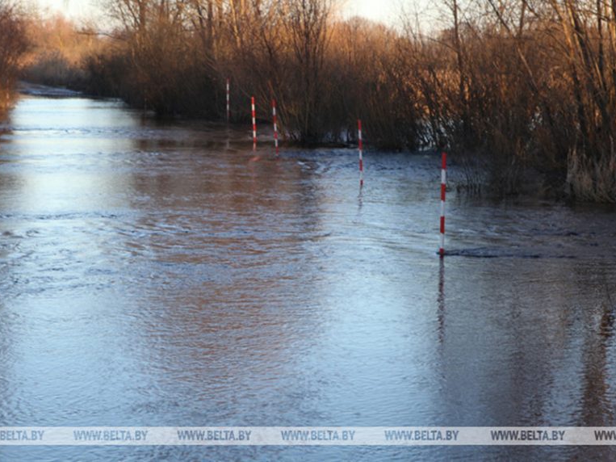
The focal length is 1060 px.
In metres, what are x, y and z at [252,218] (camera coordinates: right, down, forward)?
(-0.79, -0.18, 15.01)

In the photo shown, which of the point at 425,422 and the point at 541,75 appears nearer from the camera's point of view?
the point at 425,422

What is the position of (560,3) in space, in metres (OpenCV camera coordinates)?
(4.36, -3.93, 18.54)

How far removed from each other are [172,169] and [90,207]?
676cm

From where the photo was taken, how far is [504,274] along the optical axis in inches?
430

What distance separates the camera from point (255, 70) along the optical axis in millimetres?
33118

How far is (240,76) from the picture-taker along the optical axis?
36.7 metres

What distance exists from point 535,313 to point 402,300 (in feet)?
3.87

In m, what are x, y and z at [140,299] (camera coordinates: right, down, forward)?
(-1.50, 0.61, 9.51)

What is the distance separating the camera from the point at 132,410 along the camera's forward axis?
6.26 metres

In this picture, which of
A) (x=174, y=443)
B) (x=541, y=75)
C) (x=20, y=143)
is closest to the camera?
(x=174, y=443)

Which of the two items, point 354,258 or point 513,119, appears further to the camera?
point 513,119

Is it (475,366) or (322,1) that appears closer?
(475,366)

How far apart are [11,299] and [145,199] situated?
7854 mm

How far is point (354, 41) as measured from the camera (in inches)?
1257

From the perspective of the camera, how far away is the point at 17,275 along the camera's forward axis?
34.6 ft

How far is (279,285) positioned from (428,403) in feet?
12.7

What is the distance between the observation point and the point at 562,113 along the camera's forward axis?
19.2 metres

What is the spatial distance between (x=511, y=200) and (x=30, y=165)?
11.1m

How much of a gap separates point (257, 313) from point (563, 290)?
3072 mm

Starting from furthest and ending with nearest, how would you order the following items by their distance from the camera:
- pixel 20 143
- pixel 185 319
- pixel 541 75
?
pixel 20 143, pixel 541 75, pixel 185 319

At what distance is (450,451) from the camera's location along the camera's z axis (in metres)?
5.63

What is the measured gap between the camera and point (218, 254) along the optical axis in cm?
1195
